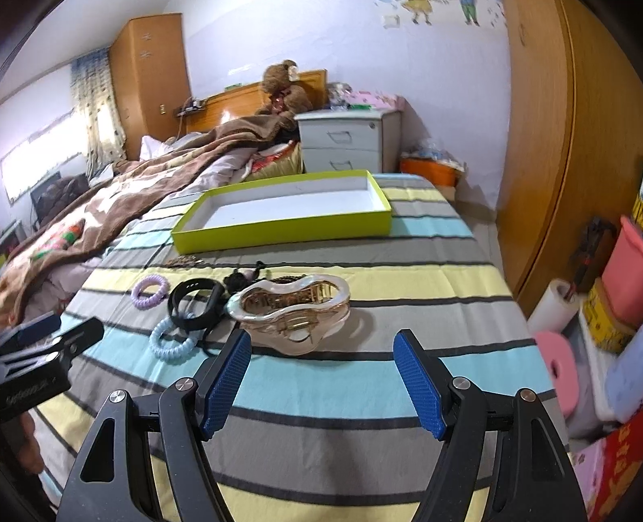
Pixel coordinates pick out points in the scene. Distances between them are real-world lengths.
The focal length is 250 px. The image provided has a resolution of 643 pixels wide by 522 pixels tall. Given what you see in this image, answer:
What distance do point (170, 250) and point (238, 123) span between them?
3.553 feet

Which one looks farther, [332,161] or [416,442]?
[332,161]

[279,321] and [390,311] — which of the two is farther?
[390,311]

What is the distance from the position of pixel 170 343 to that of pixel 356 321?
0.168 m

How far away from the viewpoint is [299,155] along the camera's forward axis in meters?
1.141

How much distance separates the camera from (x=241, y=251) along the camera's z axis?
0.960ft

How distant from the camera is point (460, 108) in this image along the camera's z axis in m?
1.019

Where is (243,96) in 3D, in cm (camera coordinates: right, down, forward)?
(-57.3, -123.2, 149.9)

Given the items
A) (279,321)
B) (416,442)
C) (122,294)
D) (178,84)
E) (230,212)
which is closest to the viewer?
(416,442)

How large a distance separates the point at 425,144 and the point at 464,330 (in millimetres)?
1293

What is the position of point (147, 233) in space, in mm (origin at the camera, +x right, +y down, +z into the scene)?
(-318, -53, 374)

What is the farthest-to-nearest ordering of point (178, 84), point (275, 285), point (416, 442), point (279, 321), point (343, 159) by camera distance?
point (178, 84) → point (343, 159) → point (275, 285) → point (279, 321) → point (416, 442)

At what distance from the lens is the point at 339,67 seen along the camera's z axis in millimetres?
1175

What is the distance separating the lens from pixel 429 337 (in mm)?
175

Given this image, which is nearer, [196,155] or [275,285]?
[275,285]

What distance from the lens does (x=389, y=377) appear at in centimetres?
15.4

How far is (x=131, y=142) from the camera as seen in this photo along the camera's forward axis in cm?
178.1

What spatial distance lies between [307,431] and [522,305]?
2.849 ft

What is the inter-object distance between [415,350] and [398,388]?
7.4 cm

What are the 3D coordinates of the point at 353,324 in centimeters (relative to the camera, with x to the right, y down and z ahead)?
(2.6, 5.1, 19.5)

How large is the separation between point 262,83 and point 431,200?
48.86 inches

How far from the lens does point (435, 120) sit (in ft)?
3.702

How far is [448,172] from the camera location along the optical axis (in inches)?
42.43
